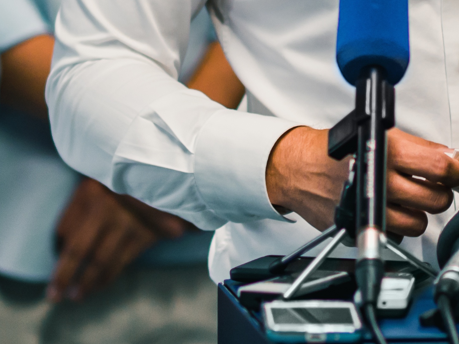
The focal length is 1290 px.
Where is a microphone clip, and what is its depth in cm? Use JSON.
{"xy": [362, 114], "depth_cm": 106.5}
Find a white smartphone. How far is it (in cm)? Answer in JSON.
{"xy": [311, 322], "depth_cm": 98.7}
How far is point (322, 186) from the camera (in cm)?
137.9
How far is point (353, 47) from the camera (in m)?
1.091
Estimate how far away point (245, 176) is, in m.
1.474
